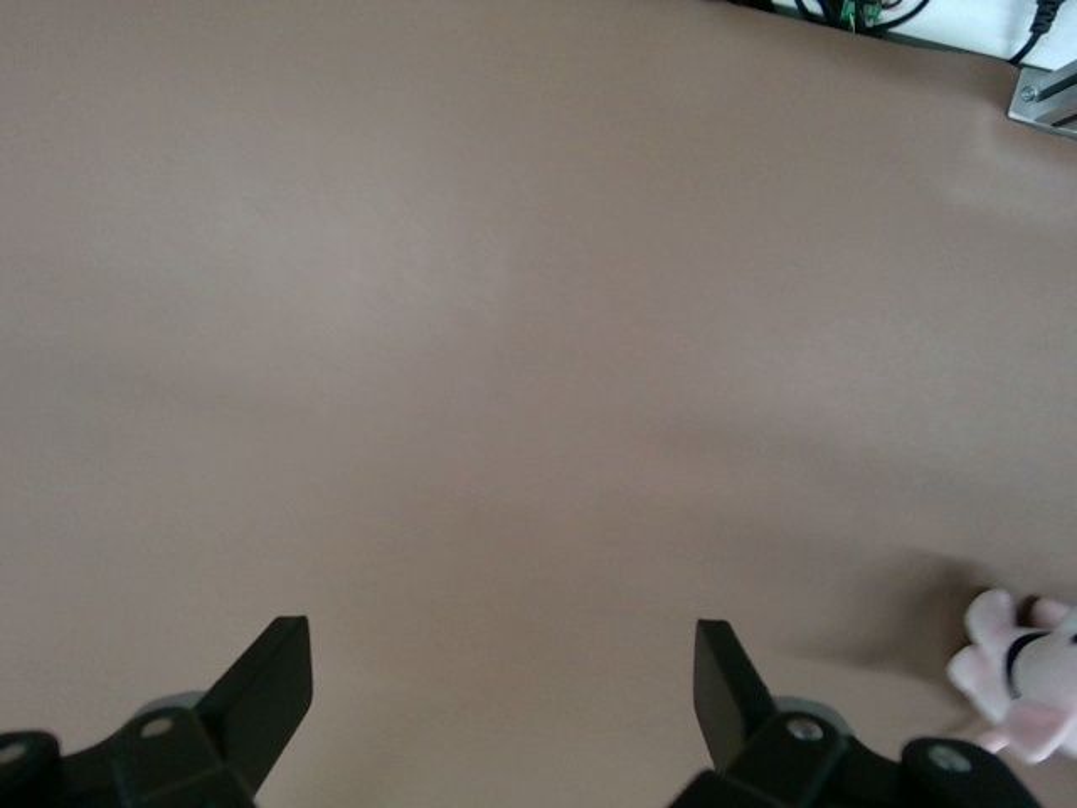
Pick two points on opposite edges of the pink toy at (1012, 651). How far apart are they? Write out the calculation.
True span ≈ 13.2 cm
Opposite edges: (1012, 598), (1012, 749)
Span in pixels = 749 - 598 = 151 px
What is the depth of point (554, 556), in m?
0.595
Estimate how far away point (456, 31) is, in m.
0.545
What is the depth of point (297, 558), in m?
0.605
